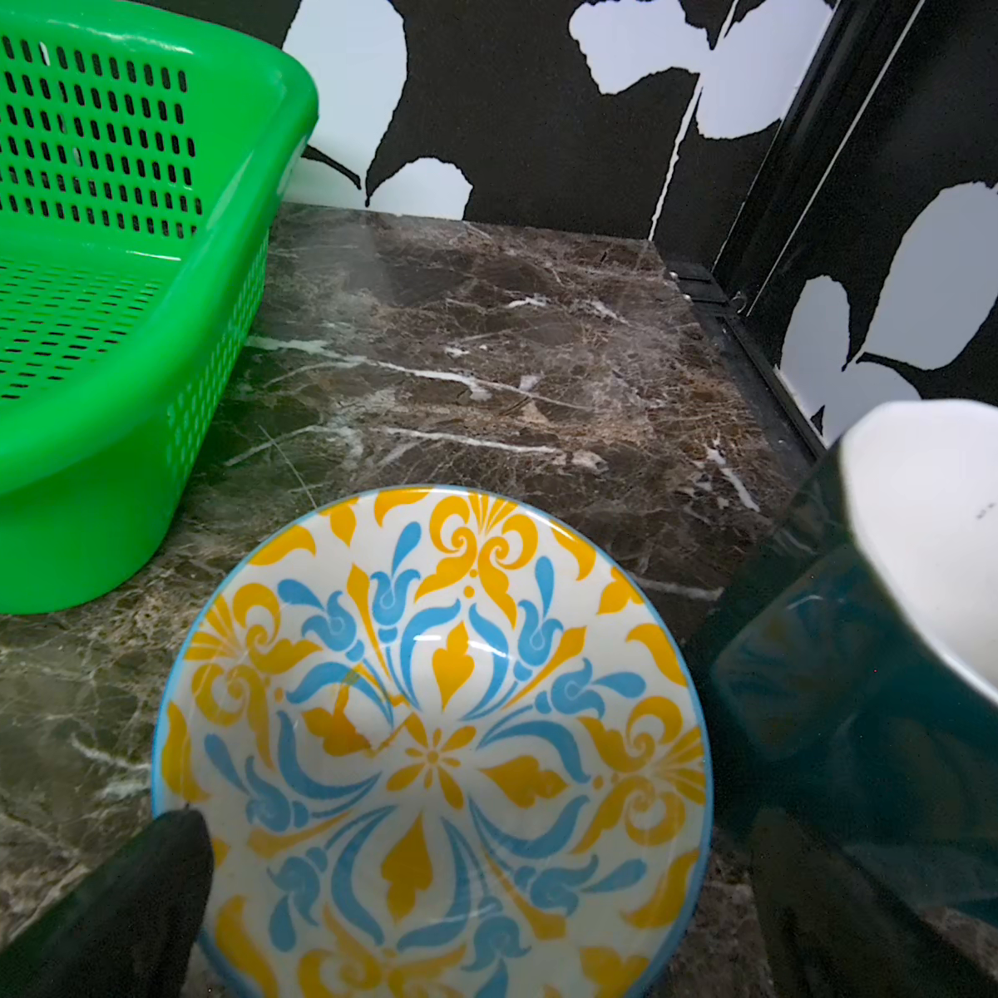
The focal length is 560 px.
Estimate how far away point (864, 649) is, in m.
0.093
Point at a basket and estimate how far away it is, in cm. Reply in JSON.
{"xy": [6, 178], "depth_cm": 27.7}
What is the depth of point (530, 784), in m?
0.160
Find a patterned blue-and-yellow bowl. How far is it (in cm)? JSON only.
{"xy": [432, 739], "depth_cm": 16.6}
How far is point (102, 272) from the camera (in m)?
0.294
